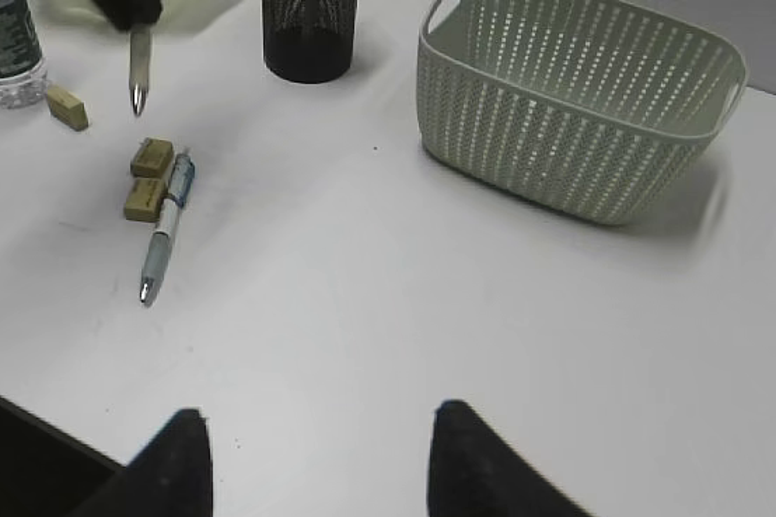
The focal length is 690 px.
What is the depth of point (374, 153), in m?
0.527
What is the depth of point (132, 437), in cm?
36.9
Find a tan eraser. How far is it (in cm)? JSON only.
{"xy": [151, 161], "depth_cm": 48.9}
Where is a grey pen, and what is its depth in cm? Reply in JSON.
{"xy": [182, 175], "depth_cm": 49.1}
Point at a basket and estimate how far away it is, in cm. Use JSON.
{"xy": [513, 63], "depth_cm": 56.7}
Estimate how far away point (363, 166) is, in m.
0.517
